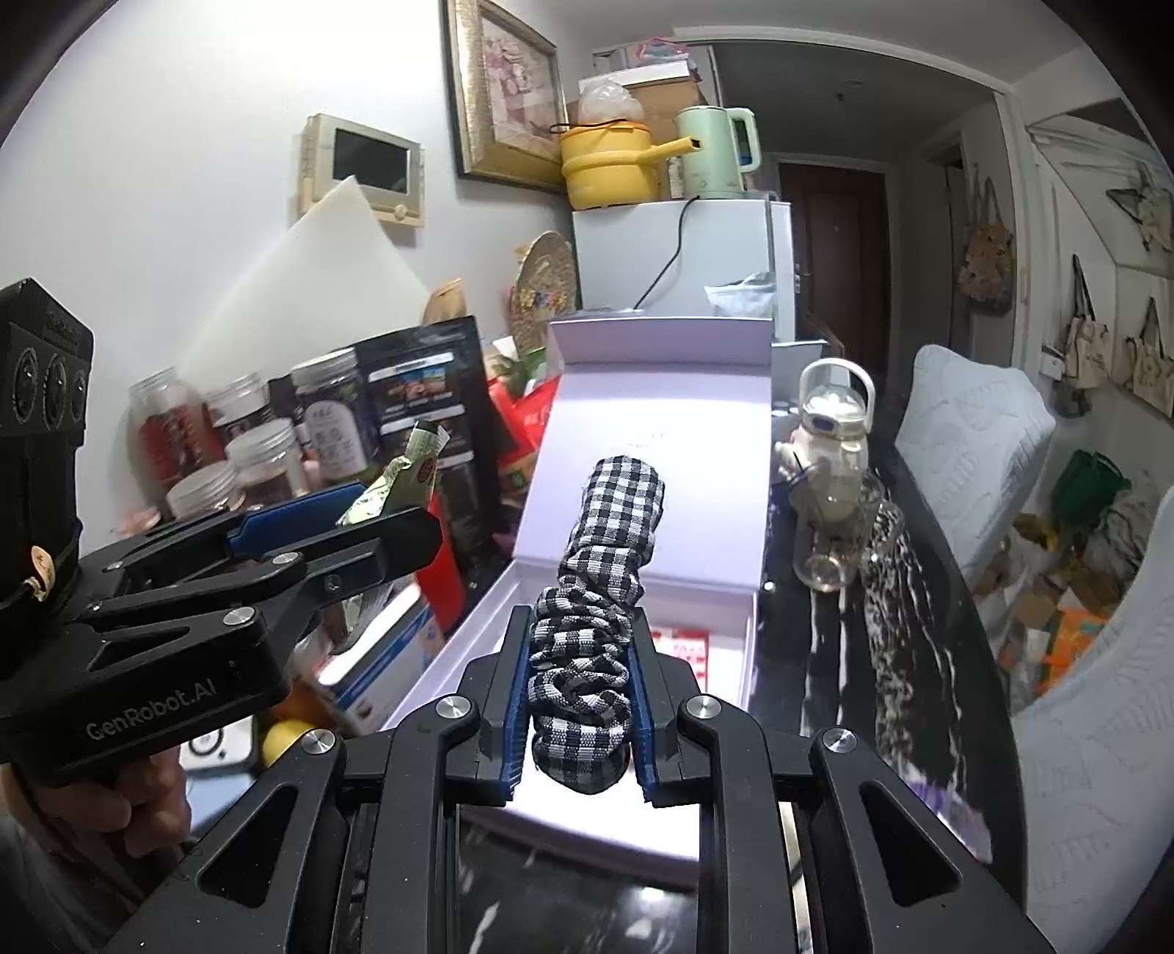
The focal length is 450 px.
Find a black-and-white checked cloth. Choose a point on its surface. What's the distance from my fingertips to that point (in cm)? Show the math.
Where the fingertips would meet: at (582, 624), depth ≈ 12.9 cm
Black-and-white checked cloth: at (580, 707), depth ≈ 8.6 cm
Forward = object depth − fingertip depth = 8.6 − 12.9 = -4.3 cm
Right of the fingertips ≈ -0.1 cm
Down from the fingertips ≈ 0.6 cm
Total distance = √(forward² + right² + down²) = √((-4.3)² + (-0.1)² + 0.6²) = 4.3 cm
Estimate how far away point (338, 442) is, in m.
0.334
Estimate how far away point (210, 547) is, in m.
0.120
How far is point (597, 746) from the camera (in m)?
0.082
